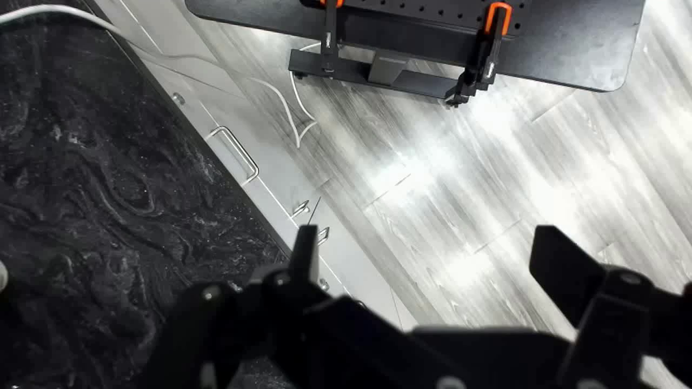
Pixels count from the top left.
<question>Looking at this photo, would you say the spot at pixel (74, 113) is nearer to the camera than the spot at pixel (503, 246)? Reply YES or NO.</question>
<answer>YES</answer>
